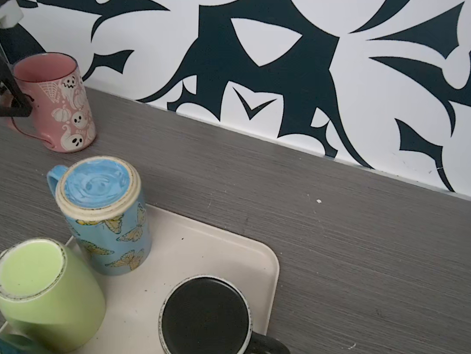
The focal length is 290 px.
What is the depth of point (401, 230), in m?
0.456
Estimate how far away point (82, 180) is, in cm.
30.2
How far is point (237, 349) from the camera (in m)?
0.236
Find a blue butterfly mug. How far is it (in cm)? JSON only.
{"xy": [97, 188], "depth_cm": 29.8}
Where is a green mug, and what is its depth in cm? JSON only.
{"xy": [48, 291], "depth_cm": 24.5}
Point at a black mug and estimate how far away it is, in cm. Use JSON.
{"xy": [212, 345], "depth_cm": 23.7}
